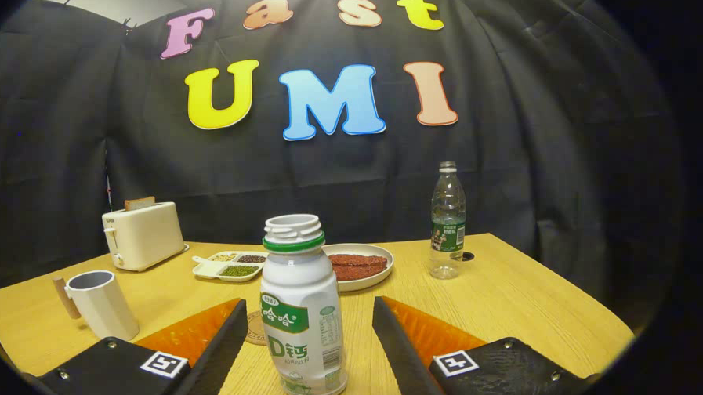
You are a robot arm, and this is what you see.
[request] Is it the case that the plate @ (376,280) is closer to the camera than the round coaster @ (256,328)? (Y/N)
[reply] N.
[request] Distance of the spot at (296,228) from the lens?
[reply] 0.142 meters.
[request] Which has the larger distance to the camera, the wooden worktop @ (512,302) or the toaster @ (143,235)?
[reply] The toaster.
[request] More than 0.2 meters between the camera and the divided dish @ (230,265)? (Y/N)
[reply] Y.
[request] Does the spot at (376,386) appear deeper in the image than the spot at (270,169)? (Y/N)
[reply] N.
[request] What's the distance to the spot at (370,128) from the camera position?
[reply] 0.825 meters.
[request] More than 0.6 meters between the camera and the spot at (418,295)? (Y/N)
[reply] N.
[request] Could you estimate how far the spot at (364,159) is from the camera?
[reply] 0.831 meters.
